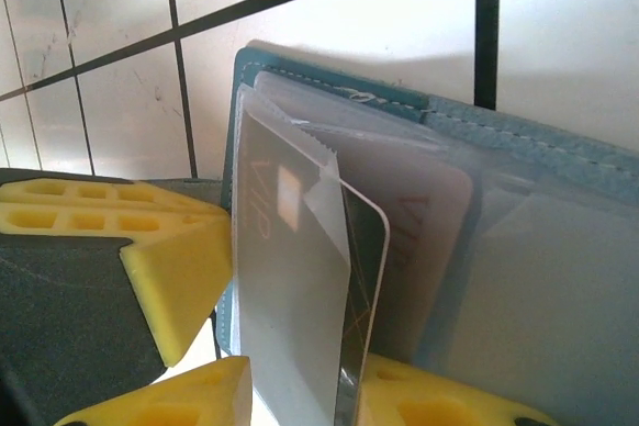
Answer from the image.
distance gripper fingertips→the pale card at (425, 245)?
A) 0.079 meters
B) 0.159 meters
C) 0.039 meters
C)
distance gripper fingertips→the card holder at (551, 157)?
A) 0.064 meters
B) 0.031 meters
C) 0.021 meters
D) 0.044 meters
A)
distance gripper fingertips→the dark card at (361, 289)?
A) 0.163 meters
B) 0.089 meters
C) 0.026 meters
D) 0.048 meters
C)
